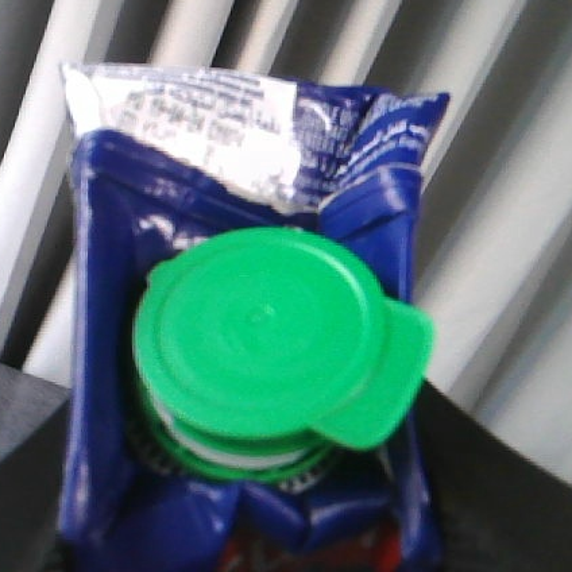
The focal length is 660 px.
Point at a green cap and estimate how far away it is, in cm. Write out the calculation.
Pixel: (274, 350)
Endpoints: (137, 365), (429, 320)
Size in pixels = √((429 - 137)² + (365 - 320)²) = 295 px
True size ≈ 3.3 cm
Distance from the camera = focal length × true size / size in pixels = 660 × 3.3 / 295 = 7.4 cm
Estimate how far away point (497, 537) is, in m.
0.064
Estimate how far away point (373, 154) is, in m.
0.091
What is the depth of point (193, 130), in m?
0.090
